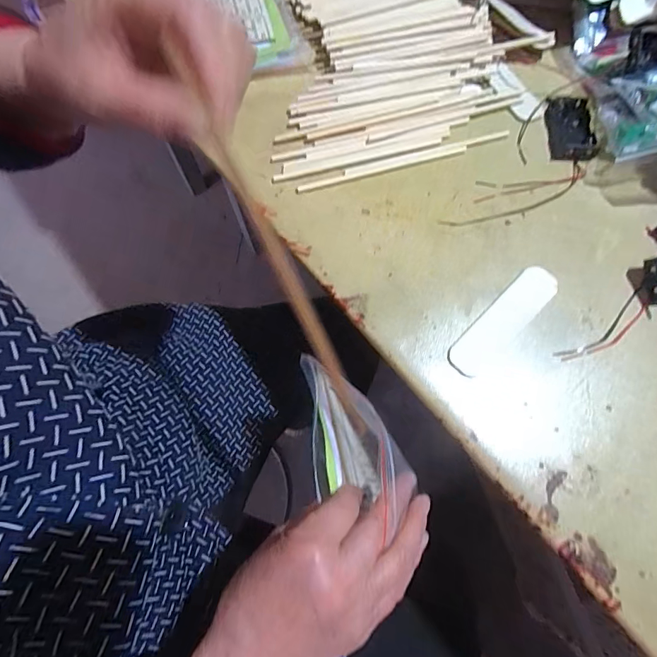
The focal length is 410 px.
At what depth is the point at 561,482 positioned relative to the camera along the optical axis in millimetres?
263

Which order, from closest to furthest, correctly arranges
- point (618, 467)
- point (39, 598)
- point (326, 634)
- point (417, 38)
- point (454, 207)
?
point (39, 598)
point (326, 634)
point (618, 467)
point (454, 207)
point (417, 38)

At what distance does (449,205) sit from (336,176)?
3.82 inches

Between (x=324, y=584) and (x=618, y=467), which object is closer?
(x=324, y=584)

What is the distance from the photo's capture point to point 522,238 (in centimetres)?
32.1

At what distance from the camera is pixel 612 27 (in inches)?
14.00

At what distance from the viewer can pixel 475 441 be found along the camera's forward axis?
0.273 metres

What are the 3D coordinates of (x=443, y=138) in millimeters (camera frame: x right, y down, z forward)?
(101, -169, 349)

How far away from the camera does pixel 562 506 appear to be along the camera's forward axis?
25.8 centimetres

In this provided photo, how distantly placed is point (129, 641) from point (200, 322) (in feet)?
1.104

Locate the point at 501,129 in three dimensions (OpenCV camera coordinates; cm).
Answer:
(15.4, -17.7, 35.1)

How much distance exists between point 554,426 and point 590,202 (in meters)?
0.189

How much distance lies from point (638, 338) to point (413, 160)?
8.62 inches

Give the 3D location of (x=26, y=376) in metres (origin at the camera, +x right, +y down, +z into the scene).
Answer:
(-0.140, 0.021, 0.190)

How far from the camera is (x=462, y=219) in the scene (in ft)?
1.072

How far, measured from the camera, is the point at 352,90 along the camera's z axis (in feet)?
1.173

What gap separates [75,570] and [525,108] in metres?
0.457

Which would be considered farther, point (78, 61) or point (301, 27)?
point (301, 27)

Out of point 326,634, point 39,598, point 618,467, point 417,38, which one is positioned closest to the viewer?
point 39,598

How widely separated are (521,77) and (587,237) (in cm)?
17.2

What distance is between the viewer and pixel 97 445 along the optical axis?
0.686ft

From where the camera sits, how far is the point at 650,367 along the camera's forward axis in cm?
28.5

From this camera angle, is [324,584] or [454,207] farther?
[454,207]
